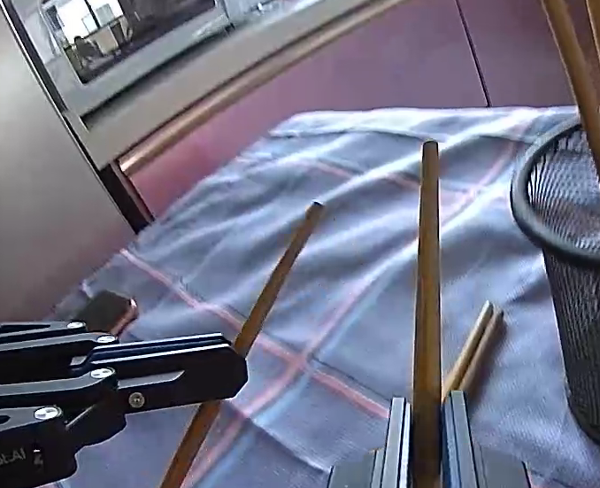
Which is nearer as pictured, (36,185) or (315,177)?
(315,177)

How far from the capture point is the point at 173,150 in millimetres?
724

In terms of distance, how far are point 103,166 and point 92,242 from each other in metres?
0.126

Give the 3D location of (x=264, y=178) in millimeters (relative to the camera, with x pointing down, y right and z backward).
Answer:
(-56, -32, -468)

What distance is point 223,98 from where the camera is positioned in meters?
0.751

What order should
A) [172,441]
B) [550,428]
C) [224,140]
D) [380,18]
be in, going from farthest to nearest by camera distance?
[380,18] → [224,140] → [172,441] → [550,428]

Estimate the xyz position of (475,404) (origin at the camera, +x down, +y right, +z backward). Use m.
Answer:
(0.066, 0.071, -0.209)

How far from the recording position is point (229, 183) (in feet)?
1.639

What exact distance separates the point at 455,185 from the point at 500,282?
10.9cm

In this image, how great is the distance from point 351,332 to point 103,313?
0.758ft

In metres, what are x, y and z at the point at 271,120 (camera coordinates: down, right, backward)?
(-0.184, -0.047, -0.802)

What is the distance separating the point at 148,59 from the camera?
880 mm

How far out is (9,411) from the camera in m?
0.133

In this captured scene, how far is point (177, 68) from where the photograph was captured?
0.800 meters

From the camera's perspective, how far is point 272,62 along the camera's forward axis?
78.9 cm

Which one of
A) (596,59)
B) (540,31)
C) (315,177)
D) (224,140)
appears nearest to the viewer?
(315,177)

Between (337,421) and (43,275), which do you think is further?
(43,275)

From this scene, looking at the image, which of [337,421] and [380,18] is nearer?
[337,421]

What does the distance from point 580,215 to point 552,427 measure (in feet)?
0.270

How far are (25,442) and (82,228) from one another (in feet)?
1.635

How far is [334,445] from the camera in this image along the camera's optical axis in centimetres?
22.7

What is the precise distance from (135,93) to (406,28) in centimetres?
48.6

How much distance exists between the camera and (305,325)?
30.0cm
